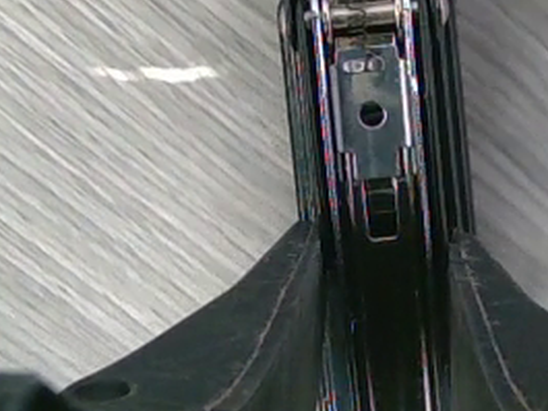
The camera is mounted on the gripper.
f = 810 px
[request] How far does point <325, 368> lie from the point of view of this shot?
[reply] About 5.4 inches.
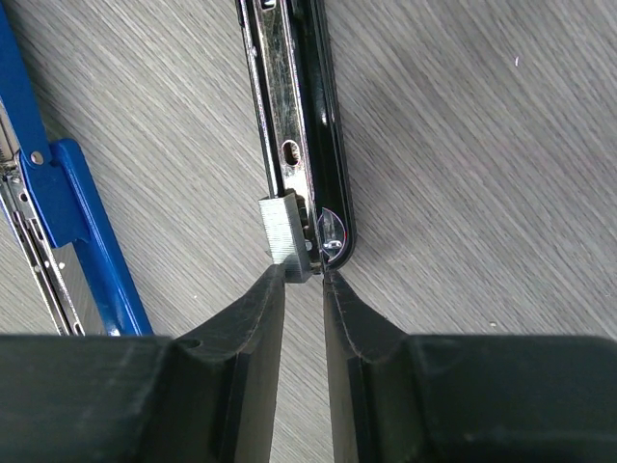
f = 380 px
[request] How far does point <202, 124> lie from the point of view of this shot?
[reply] About 6.8 inches.
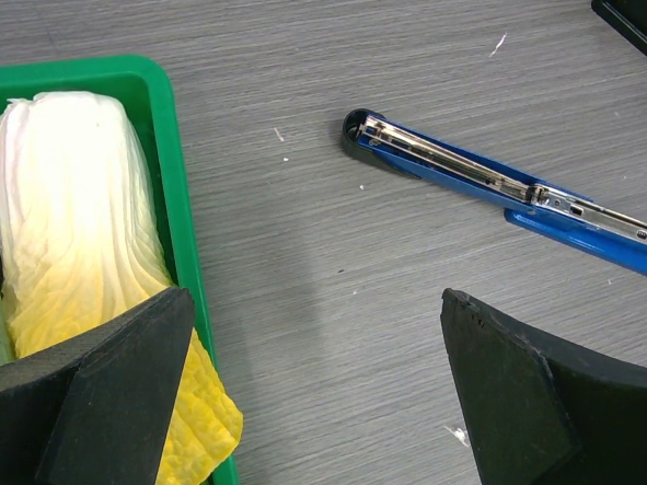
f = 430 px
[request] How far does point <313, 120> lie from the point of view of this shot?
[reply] About 11.8 inches.
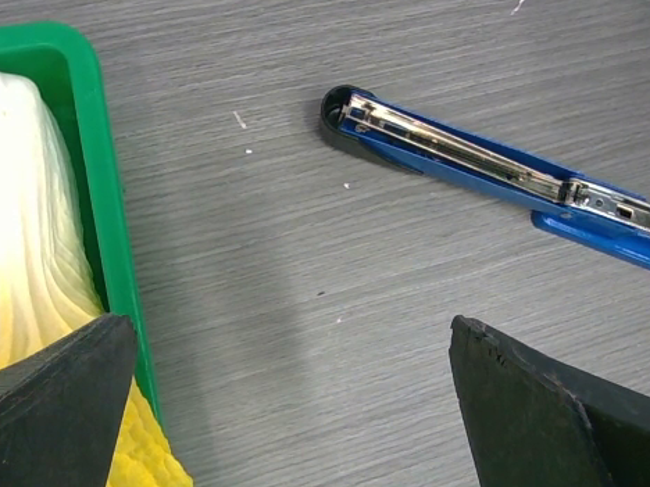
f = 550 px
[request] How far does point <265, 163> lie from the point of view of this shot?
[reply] About 11.5 inches.
